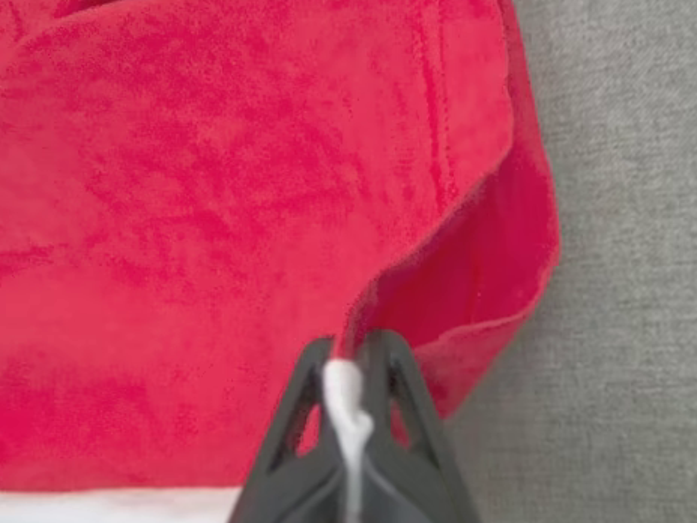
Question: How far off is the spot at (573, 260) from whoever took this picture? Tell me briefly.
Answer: It's roughly 6.0 inches from the lens.

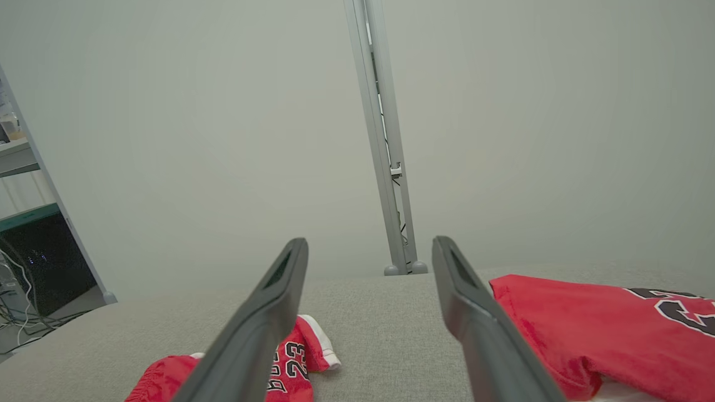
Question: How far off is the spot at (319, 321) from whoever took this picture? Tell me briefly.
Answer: It's roughly 15.6 inches from the lens.

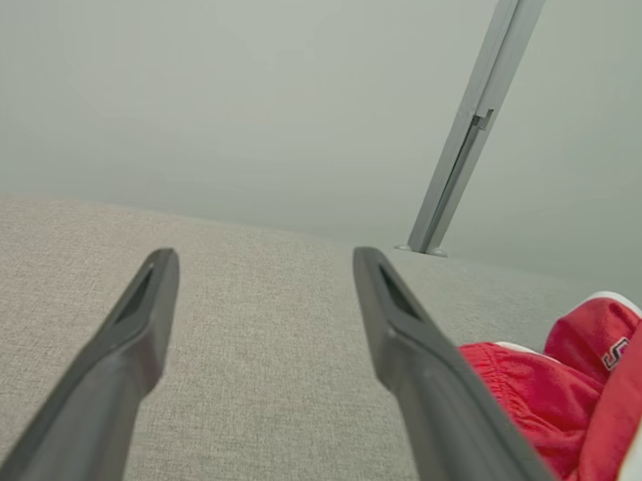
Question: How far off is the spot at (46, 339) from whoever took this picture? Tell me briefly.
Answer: It's roughly 9.9 inches from the lens.

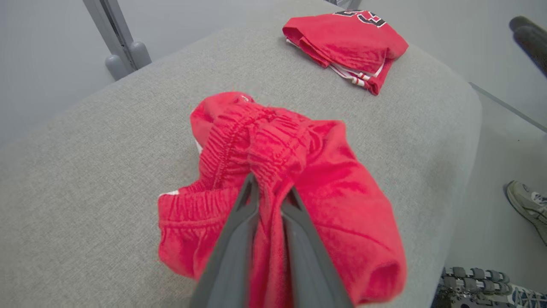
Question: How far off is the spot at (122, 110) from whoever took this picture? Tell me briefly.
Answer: It's roughly 10.5 inches from the lens.

